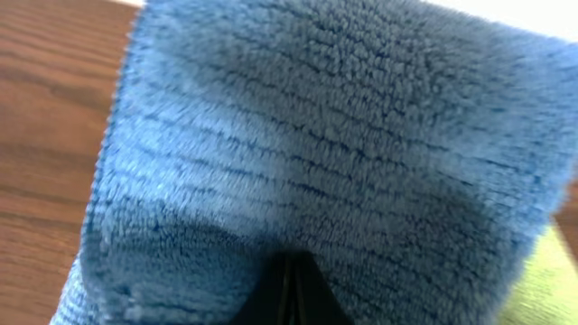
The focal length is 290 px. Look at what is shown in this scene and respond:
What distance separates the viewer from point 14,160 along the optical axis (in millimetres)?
174

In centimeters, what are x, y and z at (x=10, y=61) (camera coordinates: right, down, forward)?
(-18.9, -6.8, 19.6)

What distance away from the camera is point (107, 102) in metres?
0.19

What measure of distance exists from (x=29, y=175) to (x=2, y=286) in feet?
0.20

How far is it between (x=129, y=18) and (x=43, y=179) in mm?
127

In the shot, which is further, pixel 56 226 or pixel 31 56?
pixel 31 56

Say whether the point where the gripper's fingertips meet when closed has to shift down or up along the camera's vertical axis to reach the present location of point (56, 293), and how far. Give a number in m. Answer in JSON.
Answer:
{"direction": "down", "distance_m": 0.035}

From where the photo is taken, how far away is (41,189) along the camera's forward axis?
16.9 centimetres

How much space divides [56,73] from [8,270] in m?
0.12

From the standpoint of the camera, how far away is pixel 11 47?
0.655 ft

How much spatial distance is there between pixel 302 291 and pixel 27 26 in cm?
26.6

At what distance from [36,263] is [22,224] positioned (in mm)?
24

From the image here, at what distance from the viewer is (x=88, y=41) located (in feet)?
0.67

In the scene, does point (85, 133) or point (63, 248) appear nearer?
point (63, 248)

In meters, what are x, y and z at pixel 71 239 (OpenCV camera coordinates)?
(-0.122, 0.043, 0.161)

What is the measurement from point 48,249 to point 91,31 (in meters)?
0.15

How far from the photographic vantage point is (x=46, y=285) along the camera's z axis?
153mm

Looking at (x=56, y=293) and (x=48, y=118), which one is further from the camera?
(x=48, y=118)

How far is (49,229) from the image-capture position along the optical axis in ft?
0.53

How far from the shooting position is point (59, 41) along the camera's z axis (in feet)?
0.67

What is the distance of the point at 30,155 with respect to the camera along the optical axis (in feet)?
0.57

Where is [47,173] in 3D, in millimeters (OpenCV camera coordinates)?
(-145, 6, 172)

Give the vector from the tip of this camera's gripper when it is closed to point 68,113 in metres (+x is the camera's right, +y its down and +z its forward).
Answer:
(-0.142, -0.066, 0.091)

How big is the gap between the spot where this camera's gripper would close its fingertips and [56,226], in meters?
0.15
